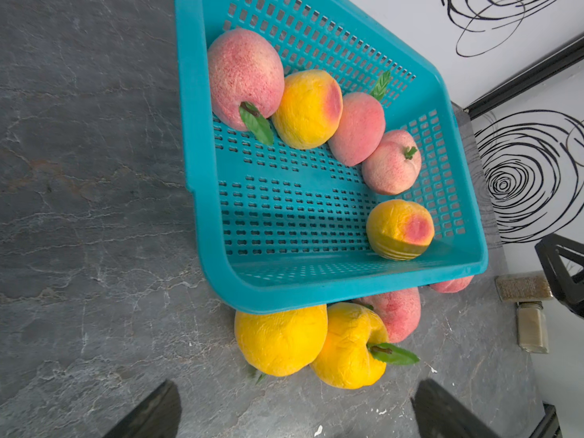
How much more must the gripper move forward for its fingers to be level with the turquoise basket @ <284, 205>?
215 millimetres
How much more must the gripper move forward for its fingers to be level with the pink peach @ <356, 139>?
262 millimetres
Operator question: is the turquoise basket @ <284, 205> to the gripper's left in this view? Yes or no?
Yes
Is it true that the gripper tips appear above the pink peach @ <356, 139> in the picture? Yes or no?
No
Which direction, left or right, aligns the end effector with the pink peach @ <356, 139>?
Right
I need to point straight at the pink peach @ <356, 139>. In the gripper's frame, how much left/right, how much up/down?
Right 69 millimetres and up 47 millimetres
